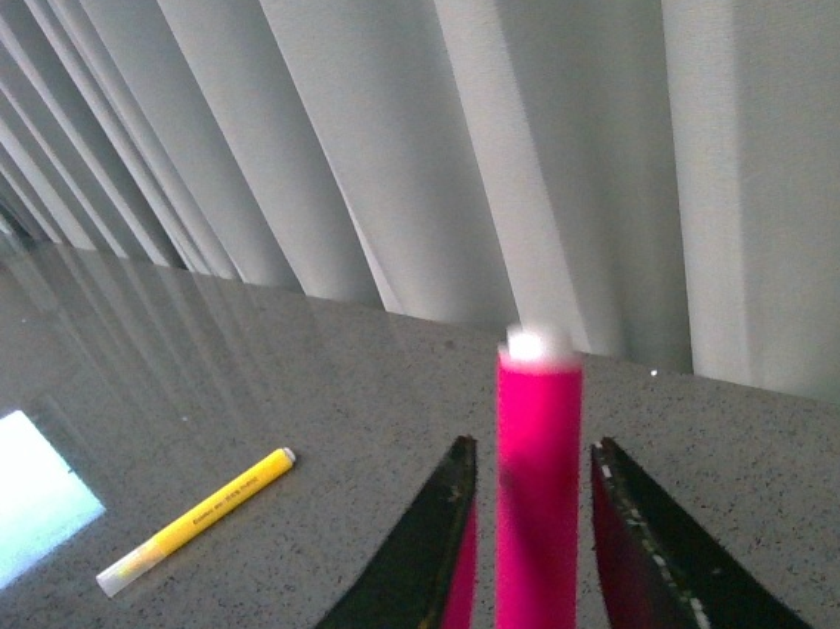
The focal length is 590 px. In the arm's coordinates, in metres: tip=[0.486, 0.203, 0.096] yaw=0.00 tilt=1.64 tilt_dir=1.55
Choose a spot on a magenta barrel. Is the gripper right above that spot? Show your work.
Magenta barrel: pixel (536, 520)
Where the gripper would land: (518, 453)
Offset right in the picture ≈ 0.001 m
Offset up in the picture ≈ -0.009 m
Picture right, in the arm's axes = (cos(yaw), sin(yaw)) = (cos(0.00), sin(0.00)) = (1.000, 0.000)
Picture up, in the arm's axes = (-sin(yaw), cos(yaw)) = (0.000, 1.000)
Move = offset right × picture right + offset up × picture up = 0.001 × (1.000, 0.000) + (-0.009) × (0.000, 1.000) = (0.001, -0.009) m
Target = tip + move = (0.486, 0.203) + (0.001, -0.009) = (0.487, 0.194) m
Distance to move = √(0.001² + (-0.009)²) = 0.009 m
Lined up (within 0.02 m)? 0.009 < 0.02, so yes
